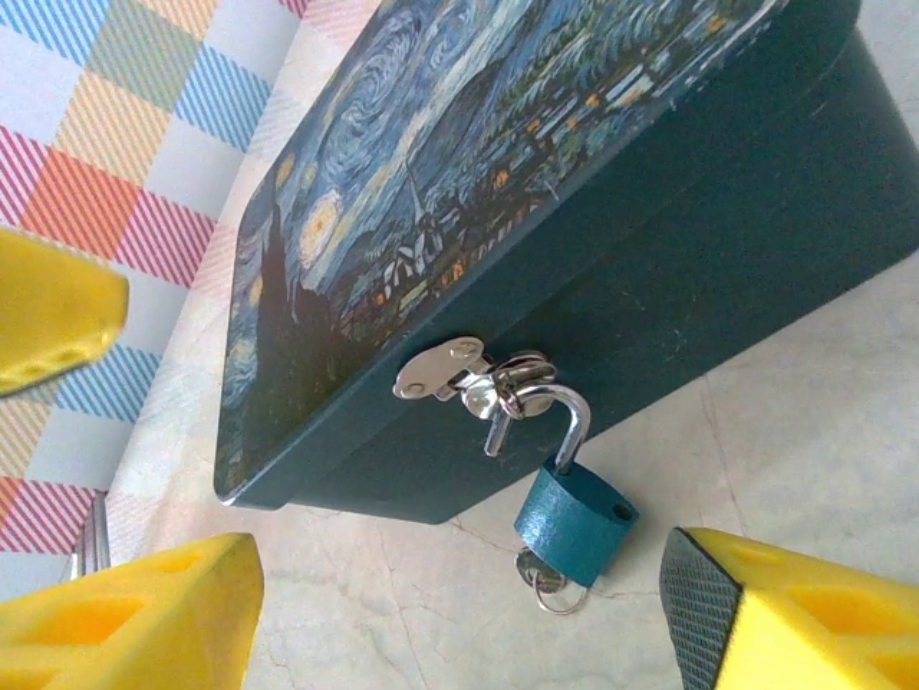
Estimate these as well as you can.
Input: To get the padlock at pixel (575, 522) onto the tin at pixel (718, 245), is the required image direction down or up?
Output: up
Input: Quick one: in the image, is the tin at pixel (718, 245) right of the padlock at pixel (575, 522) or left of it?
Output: right
